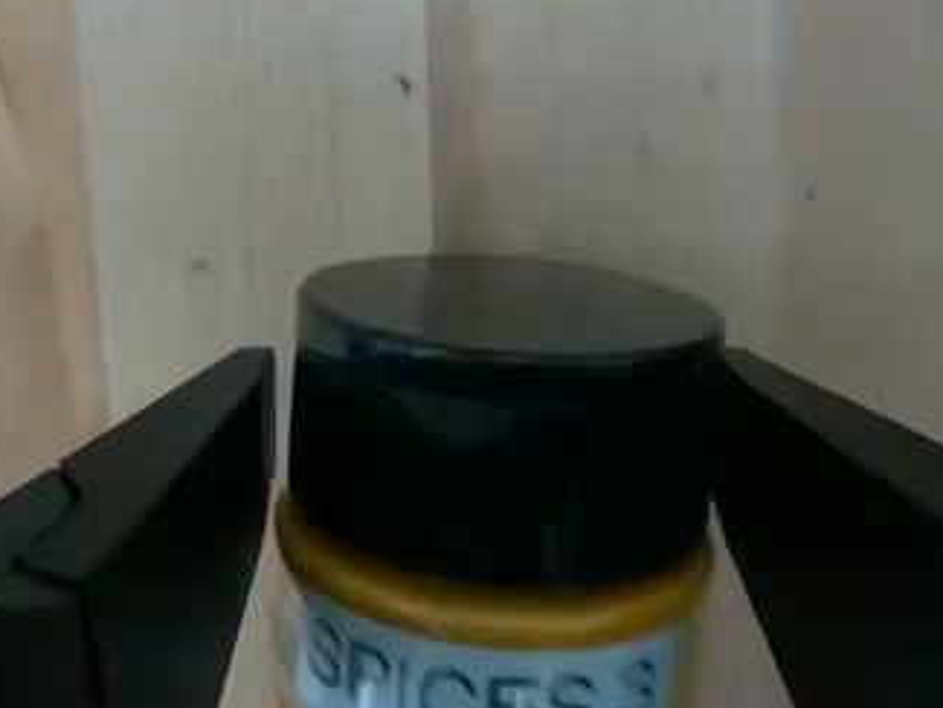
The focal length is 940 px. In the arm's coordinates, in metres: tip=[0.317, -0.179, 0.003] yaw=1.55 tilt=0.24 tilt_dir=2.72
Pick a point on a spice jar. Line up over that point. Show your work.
Spice jar: pixel (494, 488)
Spot straight below the gripper: (495, 384)
Offset right in the picture ≈ -0.005 m
Offset up in the picture ≈ -0.001 m
Picture right, in the arm's axes = (cos(yaw), sin(yaw)) = (cos(1.55), sin(1.55)) = (0.021, 1.000)
Picture up, in the arm's axes = (-sin(yaw), cos(yaw)) = (-1.000, 0.021)
Move = offset right × picture right + offset up × picture up = -0.005 × (0.021, 1.000) + (-0.001) × (-1.000, 0.021) = (0.001, -0.005) m
New position = tip + move = (0.317, -0.179) + (0.001, -0.005) = (0.318, -0.184) m
Distance to move = √(0.001² + (-0.005)²) = 0.005 m
Lined up already (within 0.02 m)? 0.005 < 0.02, so yes
